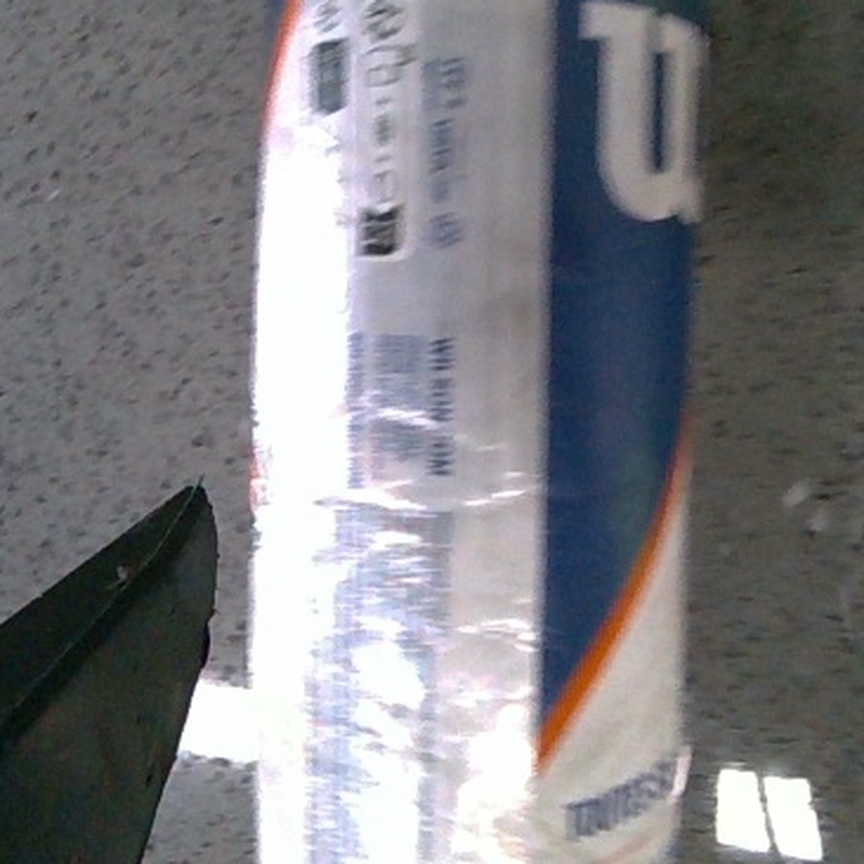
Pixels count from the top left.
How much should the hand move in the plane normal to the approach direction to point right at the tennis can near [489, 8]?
Left by 1.1 cm; up by 4.1 cm
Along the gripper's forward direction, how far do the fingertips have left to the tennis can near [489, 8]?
5.8 cm
